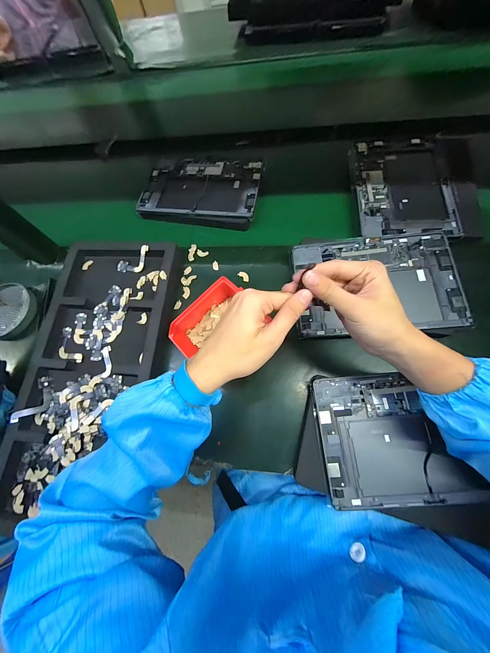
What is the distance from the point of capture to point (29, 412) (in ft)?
1.331

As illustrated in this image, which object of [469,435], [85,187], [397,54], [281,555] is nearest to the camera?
[469,435]

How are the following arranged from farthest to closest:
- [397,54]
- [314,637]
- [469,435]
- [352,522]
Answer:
[397,54], [352,522], [469,435], [314,637]

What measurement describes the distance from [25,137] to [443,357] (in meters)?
2.041

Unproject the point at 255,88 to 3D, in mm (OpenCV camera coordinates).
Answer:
(39, -857, 873)

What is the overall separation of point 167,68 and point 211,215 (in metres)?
0.640

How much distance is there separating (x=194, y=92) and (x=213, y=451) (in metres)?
1.135

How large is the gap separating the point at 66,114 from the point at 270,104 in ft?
3.368

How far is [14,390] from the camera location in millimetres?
419

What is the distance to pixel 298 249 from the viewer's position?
43.3cm

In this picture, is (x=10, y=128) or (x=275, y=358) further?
(x=10, y=128)

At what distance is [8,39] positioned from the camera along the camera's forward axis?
33.40 inches

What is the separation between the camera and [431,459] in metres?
0.321

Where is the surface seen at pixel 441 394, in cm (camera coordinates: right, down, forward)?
(21.0, 7.3, 25.9)

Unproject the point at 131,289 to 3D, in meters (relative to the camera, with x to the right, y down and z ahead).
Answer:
(-0.218, -0.071, 0.466)

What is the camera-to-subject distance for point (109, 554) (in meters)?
0.227

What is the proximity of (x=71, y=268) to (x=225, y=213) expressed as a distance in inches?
12.76

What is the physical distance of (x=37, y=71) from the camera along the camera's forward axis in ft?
2.704

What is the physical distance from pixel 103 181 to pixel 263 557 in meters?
0.858

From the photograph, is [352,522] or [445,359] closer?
[445,359]

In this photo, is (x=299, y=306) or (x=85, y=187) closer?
(x=299, y=306)

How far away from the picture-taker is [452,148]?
49.9 cm

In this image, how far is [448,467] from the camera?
313mm
